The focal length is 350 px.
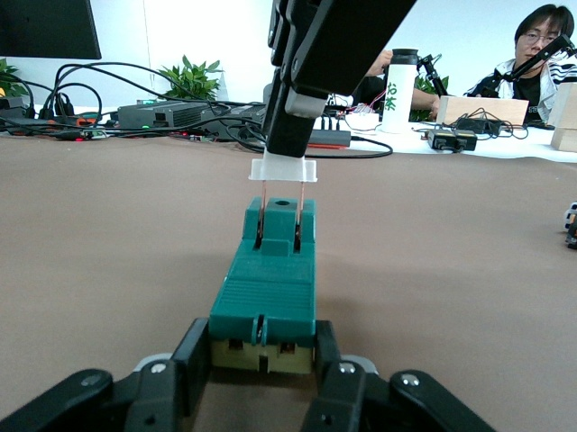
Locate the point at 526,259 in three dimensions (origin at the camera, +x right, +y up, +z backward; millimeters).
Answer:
(178, -30, -262)

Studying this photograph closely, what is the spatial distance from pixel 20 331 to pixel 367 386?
16.9cm

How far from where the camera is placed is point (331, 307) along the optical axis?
0.654ft

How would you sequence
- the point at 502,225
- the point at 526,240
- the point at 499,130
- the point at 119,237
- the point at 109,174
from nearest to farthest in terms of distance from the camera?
the point at 119,237
the point at 526,240
the point at 502,225
the point at 109,174
the point at 499,130

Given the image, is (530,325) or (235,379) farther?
(530,325)

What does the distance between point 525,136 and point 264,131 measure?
3.381 feet

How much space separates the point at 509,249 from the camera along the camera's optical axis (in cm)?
27.8

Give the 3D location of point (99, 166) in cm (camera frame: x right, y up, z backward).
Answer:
(-26.1, 7.2, -47.2)

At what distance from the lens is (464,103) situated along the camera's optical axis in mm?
1148

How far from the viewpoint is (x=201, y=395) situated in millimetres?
141

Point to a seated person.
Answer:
(529, 88)

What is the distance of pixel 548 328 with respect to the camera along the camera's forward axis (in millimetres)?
188

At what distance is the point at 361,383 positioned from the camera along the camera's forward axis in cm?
10.8

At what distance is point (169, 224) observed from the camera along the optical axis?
0.299m

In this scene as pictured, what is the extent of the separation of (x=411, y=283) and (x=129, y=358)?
16.8 cm

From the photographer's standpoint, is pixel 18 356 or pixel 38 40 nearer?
pixel 18 356

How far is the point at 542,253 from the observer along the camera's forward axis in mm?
273

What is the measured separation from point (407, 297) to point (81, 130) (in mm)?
667
